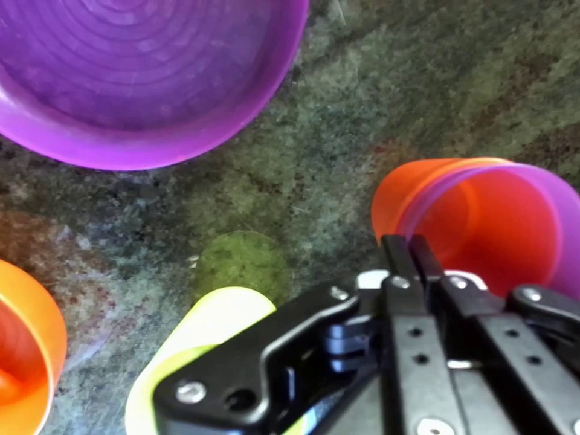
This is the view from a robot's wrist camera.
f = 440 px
From this vantage point, how far off is pixel (367, 408)? I need it in m. Answer in JSON.
Answer:
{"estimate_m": 0.083}
In this picture, how far from the camera is pixel (168, 212)? I need it in m. Answer in JSON.
Answer:
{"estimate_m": 0.256}
Work out how far pixel (153, 400) is from the camera's viewpoint. I need it in m. Answer in JSON.
Answer:
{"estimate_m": 0.083}
